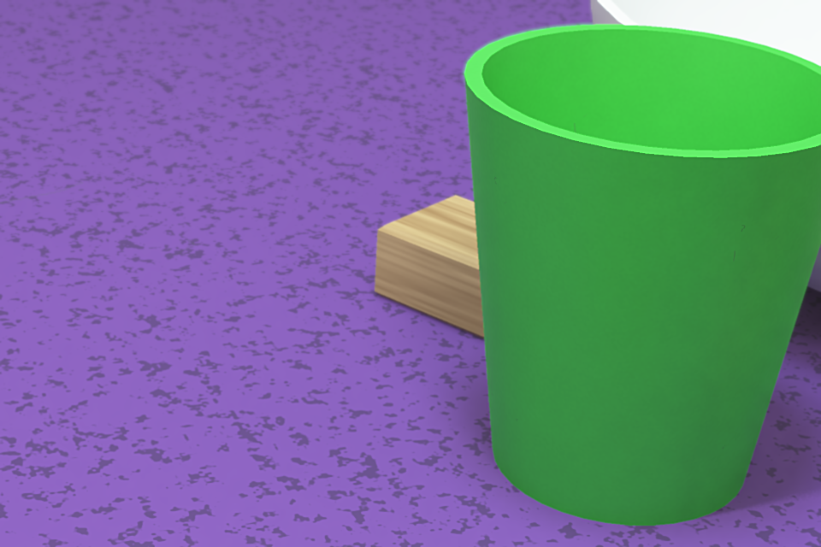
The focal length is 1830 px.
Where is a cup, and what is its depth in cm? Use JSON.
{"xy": [639, 258], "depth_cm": 30.0}
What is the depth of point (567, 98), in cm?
35.0
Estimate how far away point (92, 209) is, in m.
0.446
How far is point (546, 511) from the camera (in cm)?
33.3
